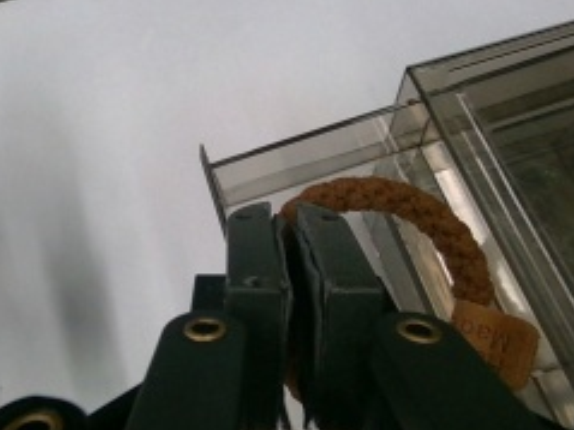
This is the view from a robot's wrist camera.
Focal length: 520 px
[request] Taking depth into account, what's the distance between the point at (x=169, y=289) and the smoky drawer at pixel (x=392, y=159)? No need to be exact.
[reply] 12cm
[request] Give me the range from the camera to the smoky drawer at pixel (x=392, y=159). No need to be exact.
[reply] 17cm
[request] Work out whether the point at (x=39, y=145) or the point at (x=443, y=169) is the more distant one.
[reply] The point at (x=39, y=145)
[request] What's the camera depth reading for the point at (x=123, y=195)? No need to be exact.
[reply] 25cm
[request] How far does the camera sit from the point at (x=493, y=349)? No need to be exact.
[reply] 9cm
